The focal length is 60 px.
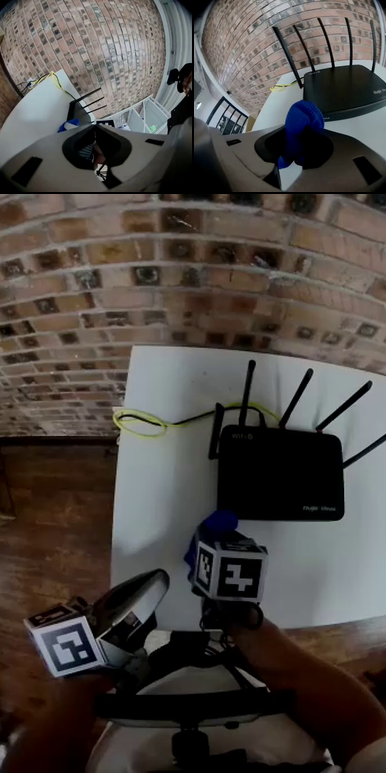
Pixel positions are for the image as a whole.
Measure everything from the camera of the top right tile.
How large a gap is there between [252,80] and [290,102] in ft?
2.159

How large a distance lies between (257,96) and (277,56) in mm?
710

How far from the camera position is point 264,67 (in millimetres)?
483

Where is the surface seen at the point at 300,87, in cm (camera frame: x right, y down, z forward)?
(3.6, -3.2, 20.2)

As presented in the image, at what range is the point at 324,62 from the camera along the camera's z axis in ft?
1.115

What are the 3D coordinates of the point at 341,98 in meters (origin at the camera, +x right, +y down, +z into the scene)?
(0.102, 0.004, 0.086)

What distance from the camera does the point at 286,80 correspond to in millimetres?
364

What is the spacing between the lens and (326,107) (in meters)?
0.091

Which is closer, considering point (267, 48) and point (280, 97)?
point (280, 97)

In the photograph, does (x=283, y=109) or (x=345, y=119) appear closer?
(x=345, y=119)

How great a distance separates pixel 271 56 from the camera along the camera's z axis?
15.78 inches

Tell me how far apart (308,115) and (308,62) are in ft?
1.375

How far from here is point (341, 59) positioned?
280 millimetres

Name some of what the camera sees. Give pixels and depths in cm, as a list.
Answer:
- bunched blue cloth (303,120): 8.9 cm

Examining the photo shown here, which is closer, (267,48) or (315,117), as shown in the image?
(315,117)

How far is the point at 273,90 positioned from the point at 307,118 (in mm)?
288

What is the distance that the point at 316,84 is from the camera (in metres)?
0.146

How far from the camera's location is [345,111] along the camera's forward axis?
0.223ft
